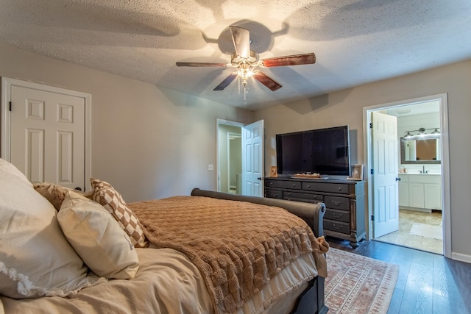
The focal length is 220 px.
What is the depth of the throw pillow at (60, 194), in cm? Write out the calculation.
Edge pixels: (33, 187), (92, 199)
Physical size ≈ 28.9 cm
Size in pixels = √((92 - 33)² + (199 - 187)²) = 60 px
Distance from the camera = focal length · physical size / size in pixels = 220 · 28.9 / 60 = 106.0 cm
